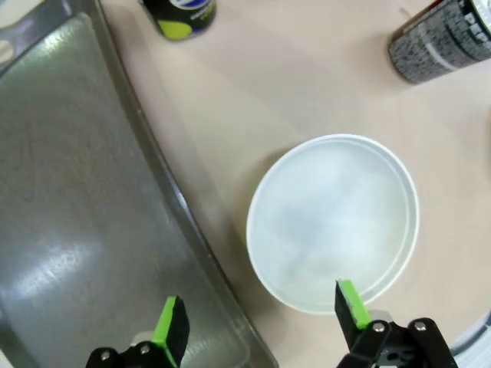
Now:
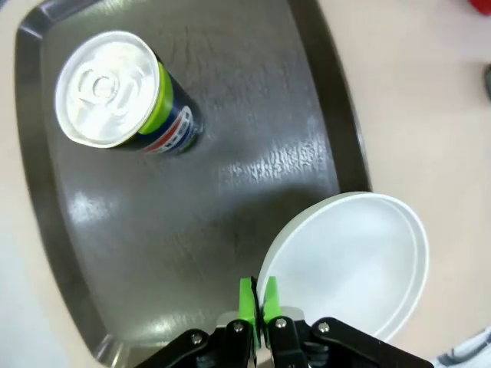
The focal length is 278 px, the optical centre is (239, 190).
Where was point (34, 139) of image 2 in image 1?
out of view
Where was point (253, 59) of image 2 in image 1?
[78, 139]
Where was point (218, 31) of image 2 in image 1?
[46, 121]
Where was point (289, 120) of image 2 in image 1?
[123, 193]
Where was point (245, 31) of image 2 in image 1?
[68, 111]
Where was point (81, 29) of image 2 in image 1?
out of view
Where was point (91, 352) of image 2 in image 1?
out of view
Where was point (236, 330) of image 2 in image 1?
on the gripper
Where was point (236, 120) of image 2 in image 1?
[77, 206]
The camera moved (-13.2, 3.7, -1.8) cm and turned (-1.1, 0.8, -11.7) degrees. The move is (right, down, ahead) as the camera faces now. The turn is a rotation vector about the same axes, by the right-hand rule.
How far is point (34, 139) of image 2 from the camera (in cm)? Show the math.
Match in image 1: out of view, so can't triangulate
Depth ~ 20.2 cm
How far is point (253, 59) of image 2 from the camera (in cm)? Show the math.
Match in image 1: (78, 139)
Lens distortion: too large to triangulate
Depth ~ 21.2 cm
